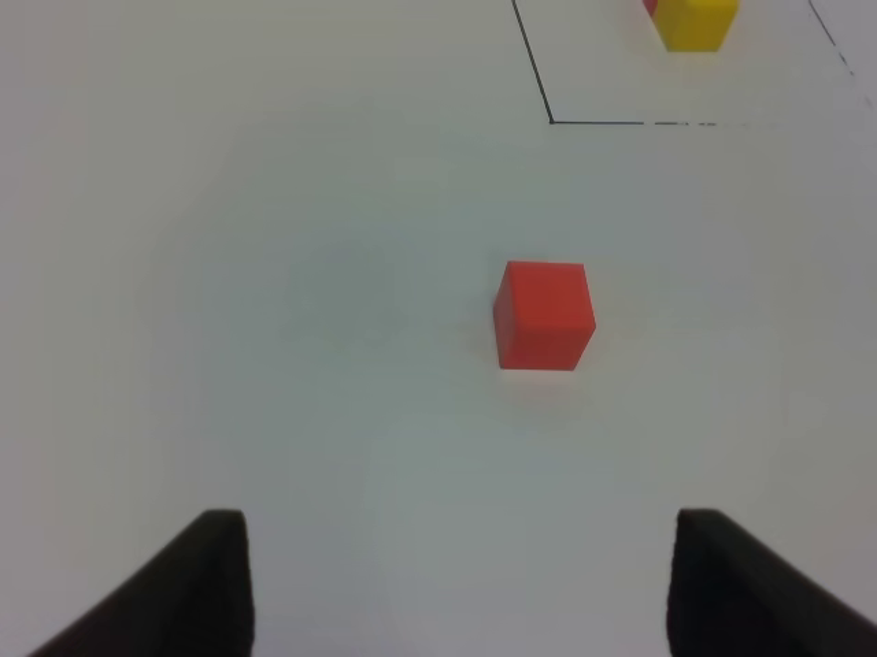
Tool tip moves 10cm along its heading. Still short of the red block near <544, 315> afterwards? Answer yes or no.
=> Yes.
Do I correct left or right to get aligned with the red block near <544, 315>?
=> Right.
